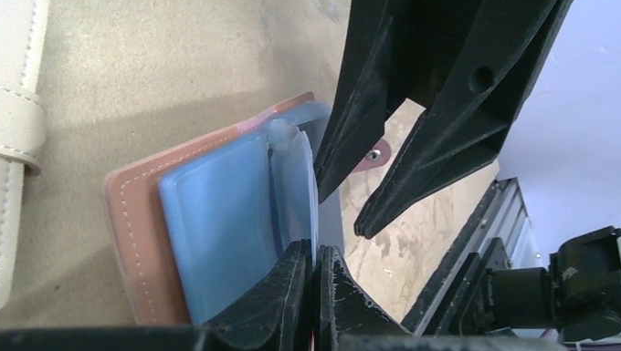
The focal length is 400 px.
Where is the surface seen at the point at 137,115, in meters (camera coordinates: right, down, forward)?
(-0.074, -0.026, 0.175)

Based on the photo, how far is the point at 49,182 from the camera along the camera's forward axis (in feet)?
0.474

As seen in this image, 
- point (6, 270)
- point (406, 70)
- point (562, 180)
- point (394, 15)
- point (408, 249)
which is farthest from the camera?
point (562, 180)

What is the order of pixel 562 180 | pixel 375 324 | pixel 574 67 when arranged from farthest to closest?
1. pixel 562 180
2. pixel 574 67
3. pixel 375 324

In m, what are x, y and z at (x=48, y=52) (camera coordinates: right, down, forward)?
(-0.098, -0.046, 0.154)

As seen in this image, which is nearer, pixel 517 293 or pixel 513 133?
pixel 517 293

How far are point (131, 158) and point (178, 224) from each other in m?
0.068

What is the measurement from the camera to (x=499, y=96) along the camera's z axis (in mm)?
160

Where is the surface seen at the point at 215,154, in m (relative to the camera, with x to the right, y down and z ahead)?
(-0.031, -0.007, 0.133)

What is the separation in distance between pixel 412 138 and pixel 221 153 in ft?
0.239

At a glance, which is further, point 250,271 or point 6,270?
point 250,271

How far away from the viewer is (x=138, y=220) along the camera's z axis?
0.391 ft

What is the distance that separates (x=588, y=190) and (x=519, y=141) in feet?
0.427

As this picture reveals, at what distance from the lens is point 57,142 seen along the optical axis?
0.491 ft

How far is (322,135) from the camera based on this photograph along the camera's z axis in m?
0.191

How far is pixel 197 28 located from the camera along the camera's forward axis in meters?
0.211

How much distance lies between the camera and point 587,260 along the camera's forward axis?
1.115 ft

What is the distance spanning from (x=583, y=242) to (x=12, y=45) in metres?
0.428

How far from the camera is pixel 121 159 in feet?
0.543

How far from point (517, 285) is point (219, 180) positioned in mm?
372

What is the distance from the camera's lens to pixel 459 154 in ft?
0.603

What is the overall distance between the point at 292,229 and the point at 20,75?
0.098 meters
